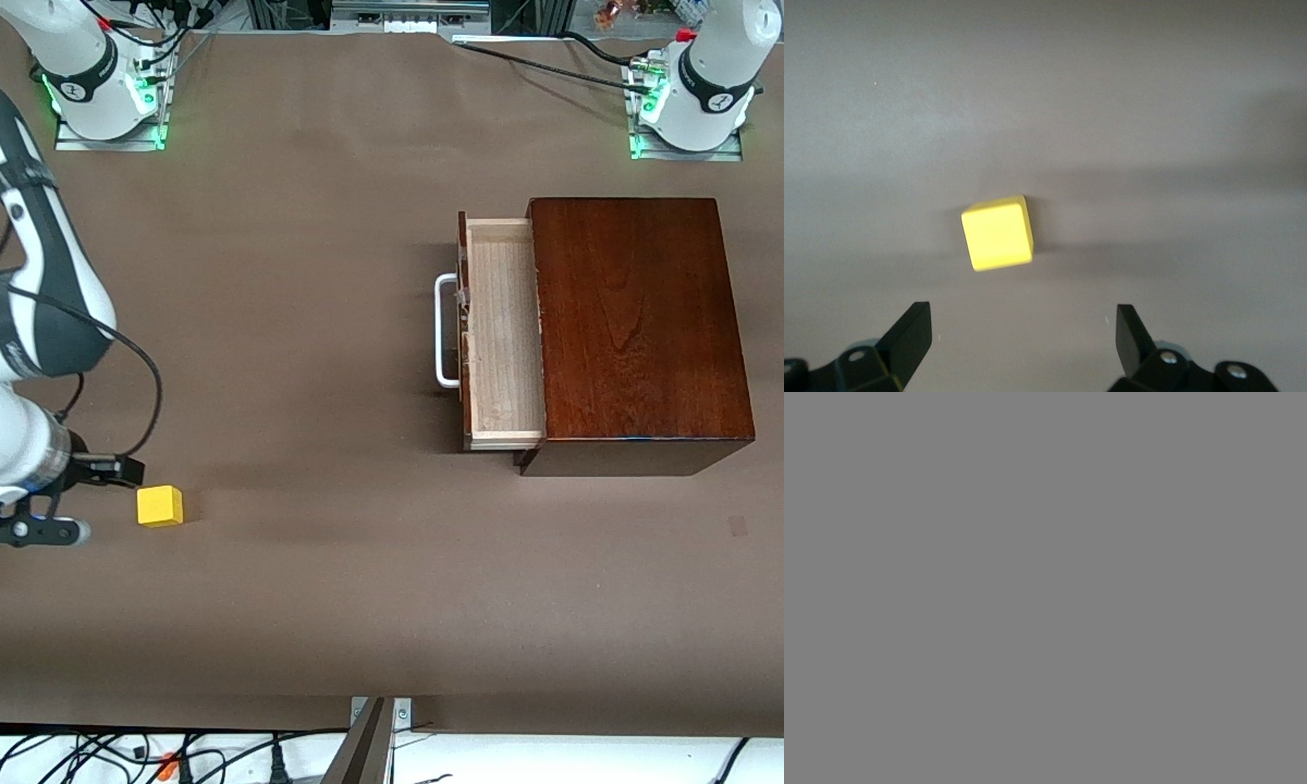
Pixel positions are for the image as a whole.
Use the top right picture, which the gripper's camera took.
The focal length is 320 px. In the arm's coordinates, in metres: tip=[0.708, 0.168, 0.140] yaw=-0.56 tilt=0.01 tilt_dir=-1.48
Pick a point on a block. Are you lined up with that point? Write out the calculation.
Block: at (997, 234)
Going straight down, the gripper lands at: (1032, 255)
Gap right in the image ≈ -0.027 m
Gap up in the image ≈ 0.019 m
Image right, in the arm's axes = (cos(yaw), sin(yaw)) = (cos(-0.56), sin(-0.56)) = (0.847, -0.531)
Image up, in the arm's axes = (-sin(yaw), cos(yaw)) = (0.531, 0.847)
Move = gap right × image right + gap up × image up = -0.027 × (0.847, -0.531) + 0.019 × (0.531, 0.847) = (-0.013, 0.030) m
Target = tip + move = (0.708, 0.168) + (-0.013, 0.030) = (0.695, 0.198) m
Length of the move = √((-0.013)² + 0.030²) = 0.033 m
Lined up (within 0.02 m)? 0.033 ≥ 0.02, so no
